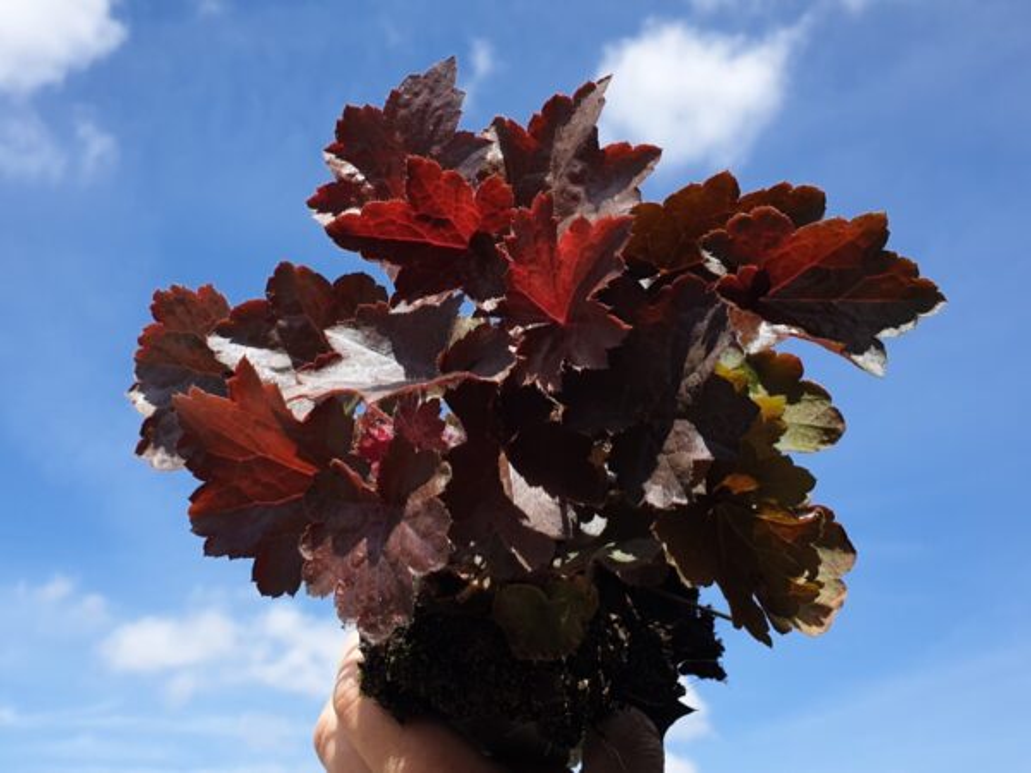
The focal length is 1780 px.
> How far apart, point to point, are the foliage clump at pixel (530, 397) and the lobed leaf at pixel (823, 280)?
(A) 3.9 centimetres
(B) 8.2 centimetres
B
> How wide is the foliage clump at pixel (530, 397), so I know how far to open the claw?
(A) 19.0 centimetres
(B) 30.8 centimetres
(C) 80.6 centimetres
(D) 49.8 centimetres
A
